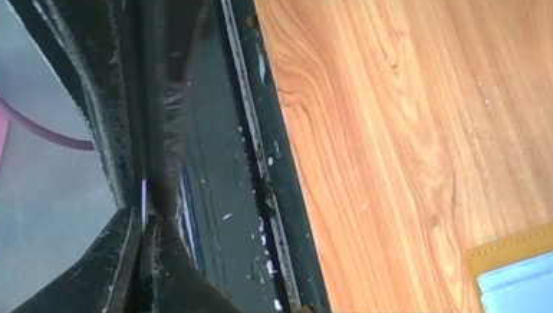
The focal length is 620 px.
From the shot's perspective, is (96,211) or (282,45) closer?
(282,45)

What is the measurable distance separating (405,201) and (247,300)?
126 millimetres

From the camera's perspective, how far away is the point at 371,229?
13.78 inches

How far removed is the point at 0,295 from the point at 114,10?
60.6 centimetres

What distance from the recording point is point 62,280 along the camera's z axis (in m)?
0.097

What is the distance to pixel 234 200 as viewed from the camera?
42.1 cm

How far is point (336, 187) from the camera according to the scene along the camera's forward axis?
0.369m

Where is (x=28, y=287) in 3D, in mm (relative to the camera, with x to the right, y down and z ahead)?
(-252, 134, 594)

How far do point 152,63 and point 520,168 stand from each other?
0.223 m

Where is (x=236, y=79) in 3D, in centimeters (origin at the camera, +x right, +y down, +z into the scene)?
(-3.0, -5.4, 43.9)

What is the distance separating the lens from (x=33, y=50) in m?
0.656

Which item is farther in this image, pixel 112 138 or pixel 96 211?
pixel 96 211

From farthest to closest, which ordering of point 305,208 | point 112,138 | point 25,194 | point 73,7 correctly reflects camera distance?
point 25,194
point 305,208
point 112,138
point 73,7

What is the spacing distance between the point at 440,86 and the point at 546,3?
60 millimetres

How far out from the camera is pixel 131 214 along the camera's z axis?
0.140m

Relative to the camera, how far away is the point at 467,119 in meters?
0.324

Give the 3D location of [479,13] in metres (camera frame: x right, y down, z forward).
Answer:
(0.098, -0.071, 0.328)

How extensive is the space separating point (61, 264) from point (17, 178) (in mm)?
141

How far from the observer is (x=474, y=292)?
30.9 centimetres

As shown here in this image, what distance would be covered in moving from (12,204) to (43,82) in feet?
0.458

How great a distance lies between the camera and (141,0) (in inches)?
4.81

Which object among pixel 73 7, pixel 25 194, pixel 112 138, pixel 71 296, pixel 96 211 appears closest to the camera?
pixel 71 296

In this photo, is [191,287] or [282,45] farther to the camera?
[282,45]
